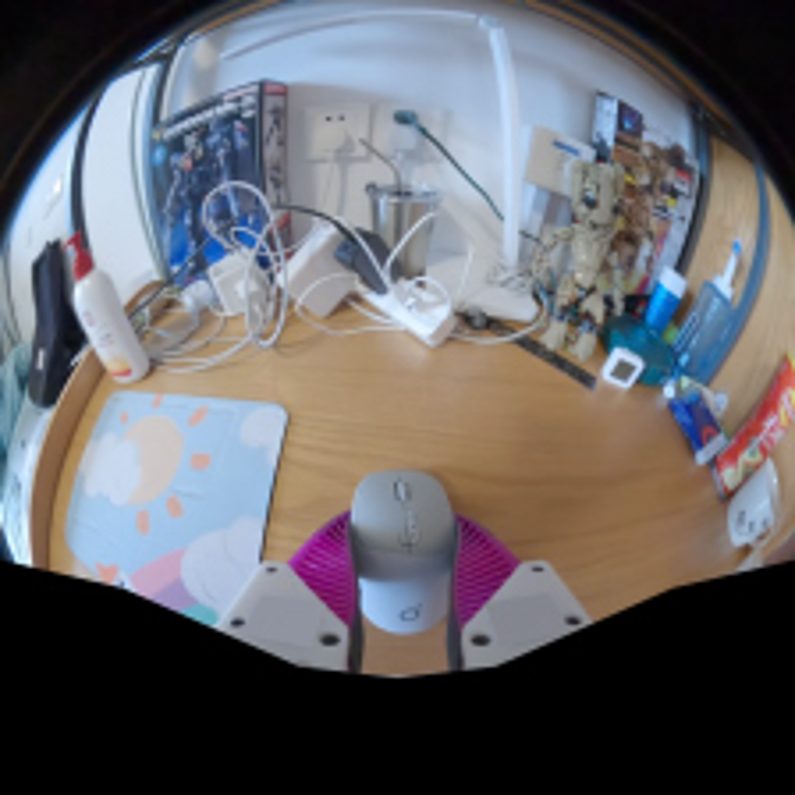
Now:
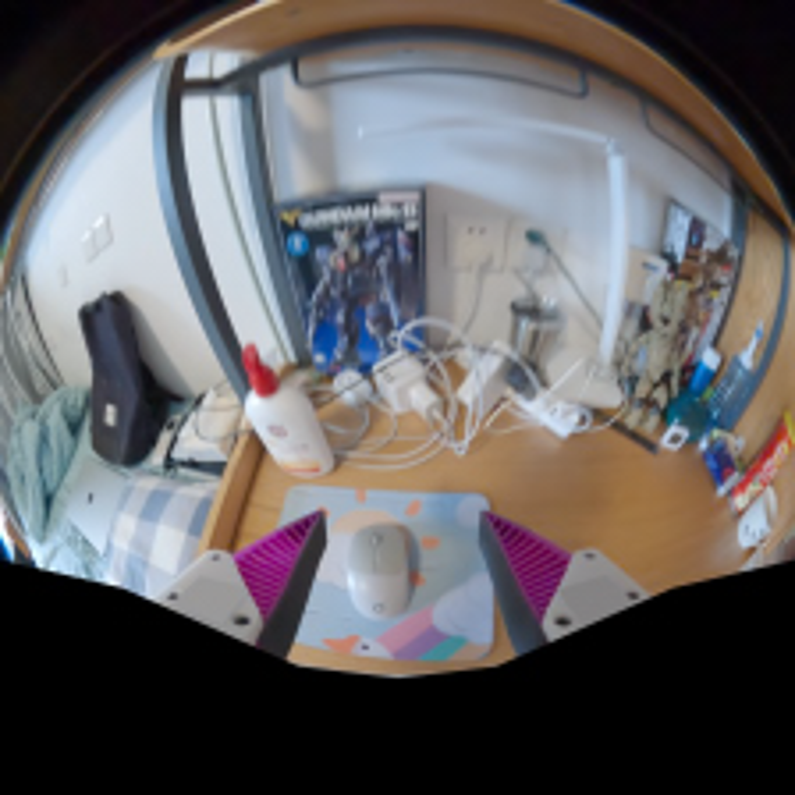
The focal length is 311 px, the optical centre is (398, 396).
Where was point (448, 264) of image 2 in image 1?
[307, 157]
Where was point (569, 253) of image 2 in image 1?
[455, 139]
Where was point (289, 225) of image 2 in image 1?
[156, 141]
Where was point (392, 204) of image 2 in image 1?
[233, 99]
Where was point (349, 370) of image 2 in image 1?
[200, 279]
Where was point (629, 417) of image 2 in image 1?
[547, 332]
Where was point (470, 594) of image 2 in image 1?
[229, 545]
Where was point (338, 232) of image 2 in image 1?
[188, 136]
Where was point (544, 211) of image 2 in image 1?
[419, 94]
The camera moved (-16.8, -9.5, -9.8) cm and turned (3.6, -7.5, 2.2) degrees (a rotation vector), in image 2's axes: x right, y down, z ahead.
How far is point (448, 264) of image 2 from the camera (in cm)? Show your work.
Match in image 1: (307, 157)
Lens distortion: too large to triangulate
Depth ≈ 43.7 cm
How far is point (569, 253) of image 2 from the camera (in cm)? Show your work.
Match in image 1: (455, 139)
Lens distortion: too large to triangulate
Depth ≈ 39.1 cm
